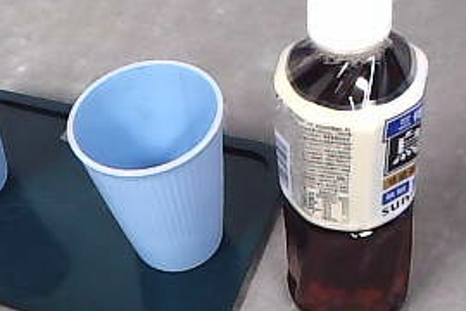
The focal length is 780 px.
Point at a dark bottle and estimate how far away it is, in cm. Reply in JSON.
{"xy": [349, 158], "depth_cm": 31.5}
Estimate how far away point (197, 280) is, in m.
0.457
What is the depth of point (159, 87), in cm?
43.9
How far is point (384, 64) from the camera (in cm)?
29.8
